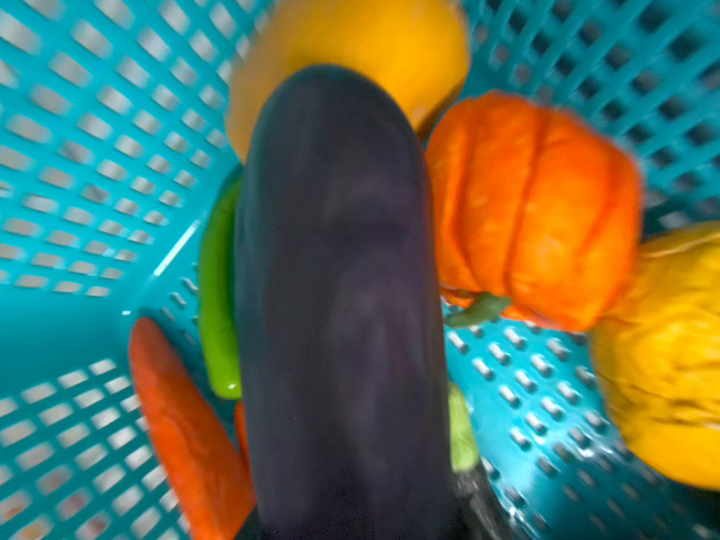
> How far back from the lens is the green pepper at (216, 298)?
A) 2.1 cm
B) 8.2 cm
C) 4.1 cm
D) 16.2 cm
D)
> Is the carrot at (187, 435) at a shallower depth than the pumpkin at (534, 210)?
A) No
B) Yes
A)
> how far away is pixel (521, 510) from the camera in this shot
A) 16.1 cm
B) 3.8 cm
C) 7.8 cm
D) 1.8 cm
A)
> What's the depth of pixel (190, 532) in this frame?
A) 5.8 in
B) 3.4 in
A)
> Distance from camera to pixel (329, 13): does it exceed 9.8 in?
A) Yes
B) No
B)
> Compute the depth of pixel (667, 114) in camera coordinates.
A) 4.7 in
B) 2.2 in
A)
